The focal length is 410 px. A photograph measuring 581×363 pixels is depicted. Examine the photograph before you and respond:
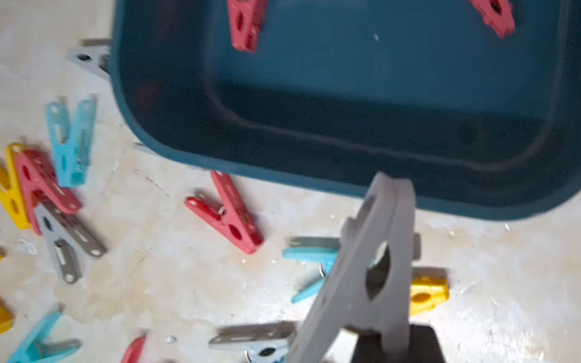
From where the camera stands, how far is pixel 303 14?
255 millimetres

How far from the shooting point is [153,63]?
0.245 metres

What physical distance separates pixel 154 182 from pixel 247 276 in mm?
89

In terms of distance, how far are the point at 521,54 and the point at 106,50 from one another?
276mm

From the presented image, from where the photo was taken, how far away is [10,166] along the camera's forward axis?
34.3cm

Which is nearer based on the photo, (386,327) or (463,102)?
(386,327)

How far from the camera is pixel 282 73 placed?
263mm

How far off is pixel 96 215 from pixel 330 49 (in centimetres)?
20.0

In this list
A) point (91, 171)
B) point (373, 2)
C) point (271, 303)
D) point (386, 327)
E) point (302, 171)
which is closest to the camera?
point (386, 327)

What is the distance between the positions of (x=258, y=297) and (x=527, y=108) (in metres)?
0.201

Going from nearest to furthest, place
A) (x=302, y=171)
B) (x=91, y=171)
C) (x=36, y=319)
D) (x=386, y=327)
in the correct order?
(x=386, y=327) < (x=302, y=171) < (x=91, y=171) < (x=36, y=319)

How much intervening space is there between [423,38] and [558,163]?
10.2 cm

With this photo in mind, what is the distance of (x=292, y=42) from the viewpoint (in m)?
0.259

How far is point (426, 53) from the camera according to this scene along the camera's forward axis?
226 mm

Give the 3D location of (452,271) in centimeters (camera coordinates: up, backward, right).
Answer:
(-5.0, -23.4, 9.7)

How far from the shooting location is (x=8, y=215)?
364 millimetres

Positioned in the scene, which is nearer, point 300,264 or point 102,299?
point 300,264

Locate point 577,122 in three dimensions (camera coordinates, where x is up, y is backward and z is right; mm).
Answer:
(26, -176, 143)

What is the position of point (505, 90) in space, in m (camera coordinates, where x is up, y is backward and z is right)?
(0.048, -0.210, 0.123)

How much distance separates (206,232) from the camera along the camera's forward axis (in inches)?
11.77

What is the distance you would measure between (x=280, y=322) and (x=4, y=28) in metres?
0.289

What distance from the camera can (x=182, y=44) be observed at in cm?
26.2

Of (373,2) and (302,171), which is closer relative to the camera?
(302,171)
